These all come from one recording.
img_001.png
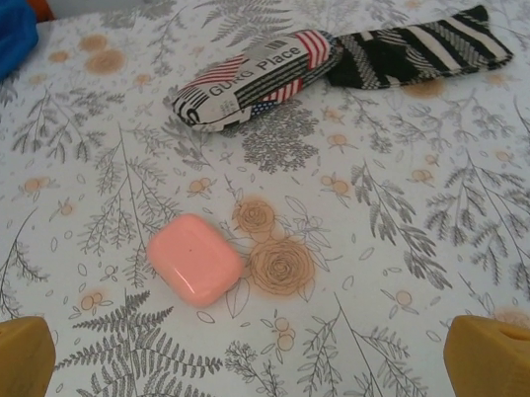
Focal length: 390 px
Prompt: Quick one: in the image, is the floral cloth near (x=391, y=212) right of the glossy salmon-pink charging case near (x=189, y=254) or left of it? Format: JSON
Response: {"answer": "right"}

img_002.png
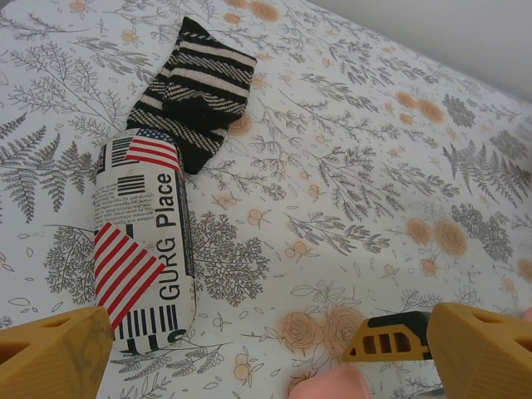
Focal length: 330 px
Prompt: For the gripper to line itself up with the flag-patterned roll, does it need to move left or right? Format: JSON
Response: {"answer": "left"}

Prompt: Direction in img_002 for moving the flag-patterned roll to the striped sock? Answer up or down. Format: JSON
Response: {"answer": "up"}

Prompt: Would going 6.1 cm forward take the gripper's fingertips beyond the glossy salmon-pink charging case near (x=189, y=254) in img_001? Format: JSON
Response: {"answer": false}

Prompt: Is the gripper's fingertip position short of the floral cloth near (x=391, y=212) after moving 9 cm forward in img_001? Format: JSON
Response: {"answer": true}

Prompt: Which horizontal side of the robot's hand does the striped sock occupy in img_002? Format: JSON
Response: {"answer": "left"}

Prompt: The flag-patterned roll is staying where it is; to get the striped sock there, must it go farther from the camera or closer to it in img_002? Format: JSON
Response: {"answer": "closer"}

